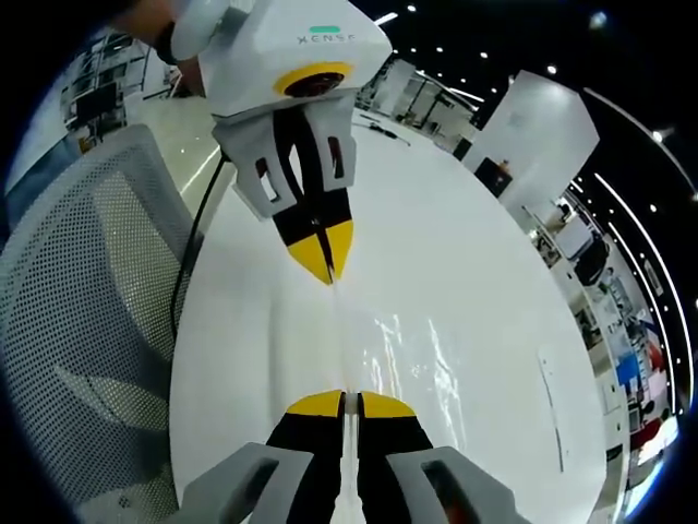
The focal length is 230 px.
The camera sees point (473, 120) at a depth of 230.9 centimeters.
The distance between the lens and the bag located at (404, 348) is 24.2 centimeters.
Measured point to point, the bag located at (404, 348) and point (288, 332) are 12.7 centimeters apart.
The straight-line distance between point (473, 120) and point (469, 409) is 347.6 centimeters.
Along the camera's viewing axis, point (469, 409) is 21.6 centimeters out.
